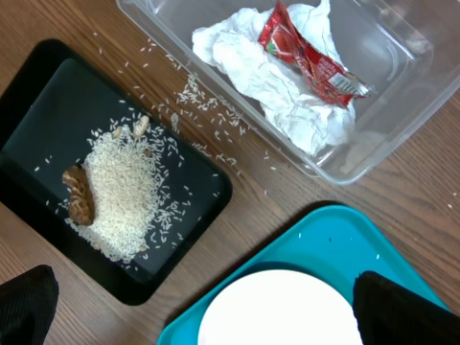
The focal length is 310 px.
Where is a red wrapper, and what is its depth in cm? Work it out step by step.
Location: (334, 84)
Edge pixels: (267, 20), (349, 101)
Apparent size = sqrt((349 - 267)^2 + (101 - 20)^2) = 115 px
Physical size ≈ 11.7 cm
Depth = focal length * physical size / apparent size = 310 * 11.7 / 115 = 31.5 cm
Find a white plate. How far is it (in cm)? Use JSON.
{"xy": [277, 307], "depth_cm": 36.1}
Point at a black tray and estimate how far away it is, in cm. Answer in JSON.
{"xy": [57, 103], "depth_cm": 37.5}
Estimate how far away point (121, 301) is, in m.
0.369
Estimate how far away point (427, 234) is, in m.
0.348
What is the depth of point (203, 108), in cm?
36.3
